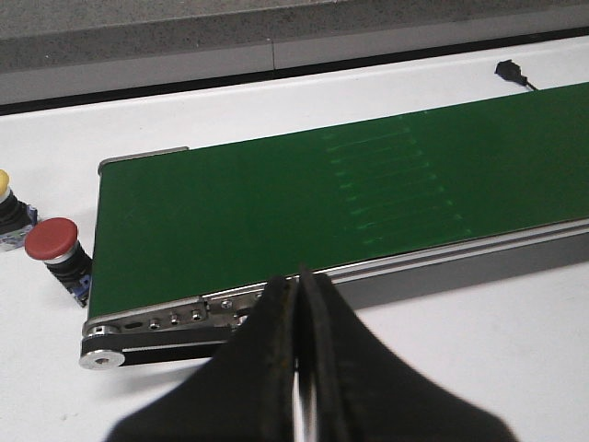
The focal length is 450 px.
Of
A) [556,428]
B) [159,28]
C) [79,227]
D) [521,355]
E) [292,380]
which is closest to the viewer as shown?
[292,380]

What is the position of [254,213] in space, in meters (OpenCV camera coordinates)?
(-0.032, 0.010, 0.357)

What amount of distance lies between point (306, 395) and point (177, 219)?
268 mm

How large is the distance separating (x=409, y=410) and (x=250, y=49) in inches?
21.24

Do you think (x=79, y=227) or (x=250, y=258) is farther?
(x=79, y=227)

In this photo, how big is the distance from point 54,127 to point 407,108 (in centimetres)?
41.8

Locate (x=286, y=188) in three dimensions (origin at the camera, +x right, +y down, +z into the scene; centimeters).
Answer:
(-0.7, -1.0, 37.3)

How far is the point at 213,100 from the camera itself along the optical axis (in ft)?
1.841

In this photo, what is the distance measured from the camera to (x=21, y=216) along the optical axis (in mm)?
414

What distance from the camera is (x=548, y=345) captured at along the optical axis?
1.151ft

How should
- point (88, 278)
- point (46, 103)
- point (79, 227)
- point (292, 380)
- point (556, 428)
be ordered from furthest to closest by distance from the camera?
point (46, 103) > point (79, 227) > point (88, 278) > point (556, 428) > point (292, 380)

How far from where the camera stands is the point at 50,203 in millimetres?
463

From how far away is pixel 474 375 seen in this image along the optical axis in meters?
0.339

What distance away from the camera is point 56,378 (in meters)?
0.348

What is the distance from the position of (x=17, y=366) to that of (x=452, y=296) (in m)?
0.353

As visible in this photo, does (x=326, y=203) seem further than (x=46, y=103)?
No

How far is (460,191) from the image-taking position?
0.363m

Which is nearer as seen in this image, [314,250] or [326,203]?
[314,250]

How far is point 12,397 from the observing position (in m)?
0.339

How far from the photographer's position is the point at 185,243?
34.1 centimetres

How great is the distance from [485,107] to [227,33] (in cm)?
29.5

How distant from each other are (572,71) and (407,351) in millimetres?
443

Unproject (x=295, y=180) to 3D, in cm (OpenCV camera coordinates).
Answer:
(0.0, -1.7, 37.9)
